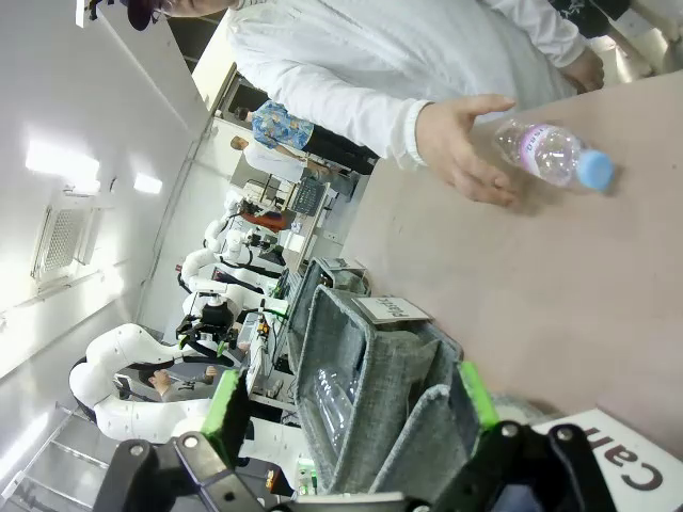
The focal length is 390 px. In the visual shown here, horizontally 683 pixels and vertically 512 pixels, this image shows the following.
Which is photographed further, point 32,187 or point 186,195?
point 186,195

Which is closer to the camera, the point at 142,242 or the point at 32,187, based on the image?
the point at 32,187

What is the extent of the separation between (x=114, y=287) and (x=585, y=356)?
15.855ft

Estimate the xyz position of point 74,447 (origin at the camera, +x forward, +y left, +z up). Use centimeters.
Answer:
(299.0, 279.8, -191.5)

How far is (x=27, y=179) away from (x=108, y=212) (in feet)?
4.955

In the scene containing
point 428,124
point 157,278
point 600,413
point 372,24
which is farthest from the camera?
point 157,278

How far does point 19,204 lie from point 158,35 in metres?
1.916

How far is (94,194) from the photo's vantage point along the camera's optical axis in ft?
9.389

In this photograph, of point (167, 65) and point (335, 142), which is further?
point (335, 142)

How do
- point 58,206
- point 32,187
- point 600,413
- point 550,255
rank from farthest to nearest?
point 58,206 → point 32,187 → point 550,255 → point 600,413

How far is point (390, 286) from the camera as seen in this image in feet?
2.208

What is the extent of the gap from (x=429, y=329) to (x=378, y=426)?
14.6 centimetres

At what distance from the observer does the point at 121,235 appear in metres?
3.836

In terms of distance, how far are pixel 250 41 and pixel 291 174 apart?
4273 millimetres

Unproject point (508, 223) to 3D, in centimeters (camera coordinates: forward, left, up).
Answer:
(40.5, -18.8, 4.6)

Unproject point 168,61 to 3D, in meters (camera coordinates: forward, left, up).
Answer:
(3.186, 1.731, 2.019)

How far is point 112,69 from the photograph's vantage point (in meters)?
2.343

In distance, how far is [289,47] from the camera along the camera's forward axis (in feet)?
1.943

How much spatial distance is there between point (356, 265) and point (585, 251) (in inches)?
24.65

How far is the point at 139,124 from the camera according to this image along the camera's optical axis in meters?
3.258

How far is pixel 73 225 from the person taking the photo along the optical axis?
2.669 meters

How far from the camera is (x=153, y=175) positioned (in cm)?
417.9

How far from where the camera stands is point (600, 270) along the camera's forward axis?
26.2 centimetres
